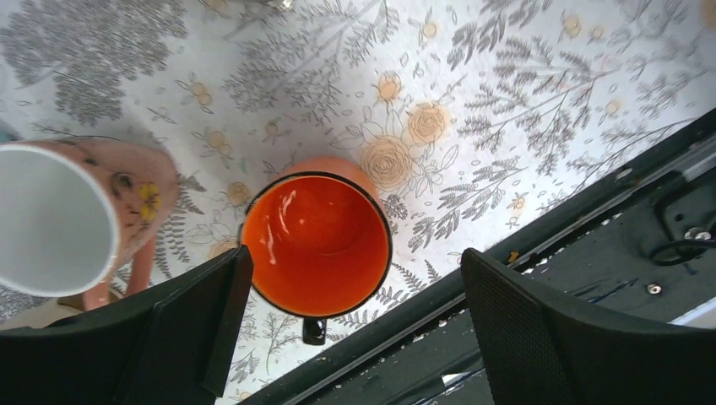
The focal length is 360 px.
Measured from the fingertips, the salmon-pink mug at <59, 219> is eighteen centimetres away.
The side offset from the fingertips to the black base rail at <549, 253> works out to sixteen centimetres right.
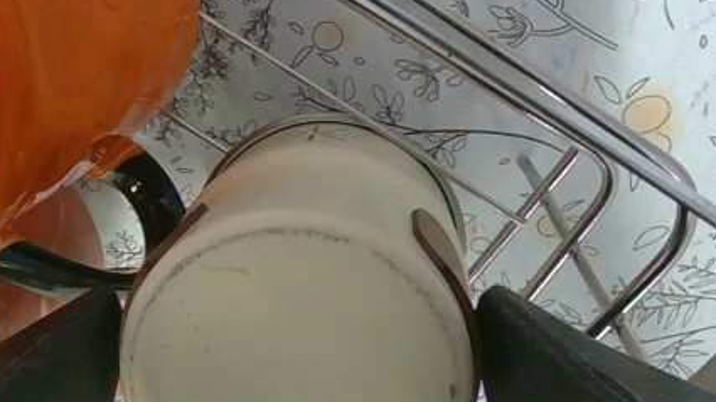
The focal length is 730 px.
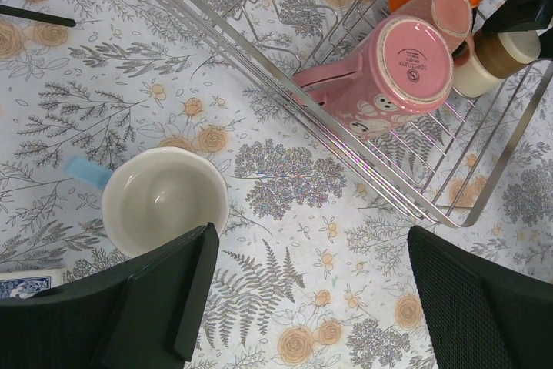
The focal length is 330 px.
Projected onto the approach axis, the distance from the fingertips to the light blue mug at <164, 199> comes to ten centimetres.
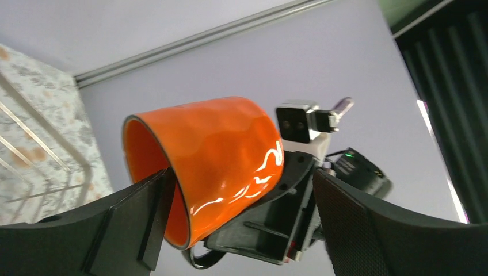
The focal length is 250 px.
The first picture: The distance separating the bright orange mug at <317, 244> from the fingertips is thirteen centimetres.
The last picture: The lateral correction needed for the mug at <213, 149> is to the left.
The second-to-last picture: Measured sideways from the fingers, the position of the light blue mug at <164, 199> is fourteen centimetres left.
